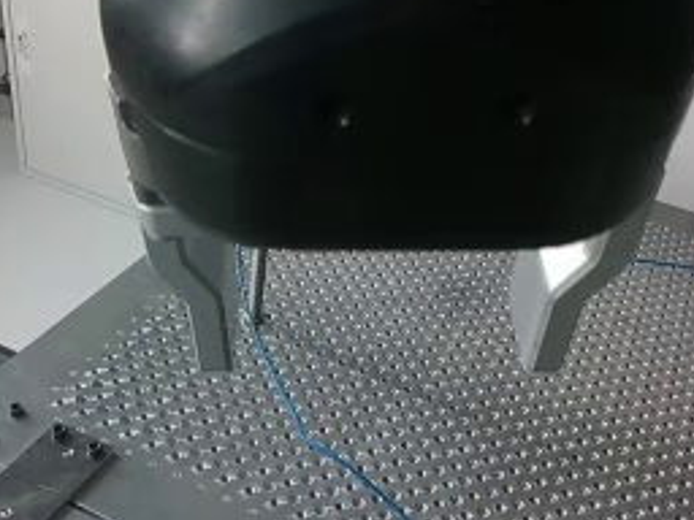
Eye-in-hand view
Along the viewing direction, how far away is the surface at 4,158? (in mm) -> 2183 millimetres.
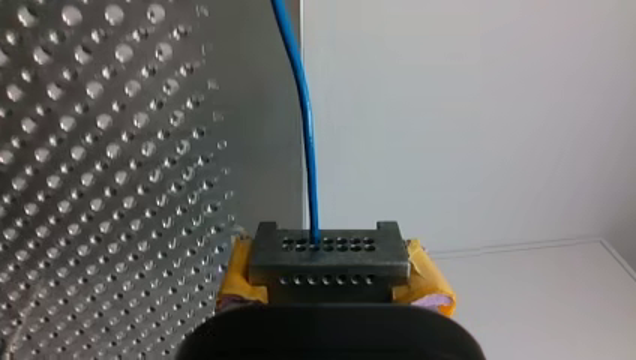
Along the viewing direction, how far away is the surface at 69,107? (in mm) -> 249 millimetres.
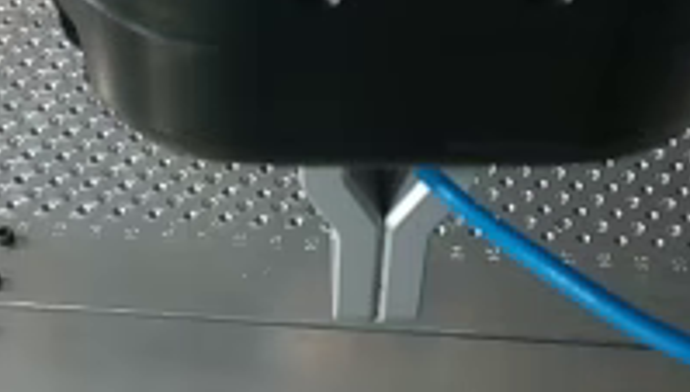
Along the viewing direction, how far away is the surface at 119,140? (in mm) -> 625 millimetres.
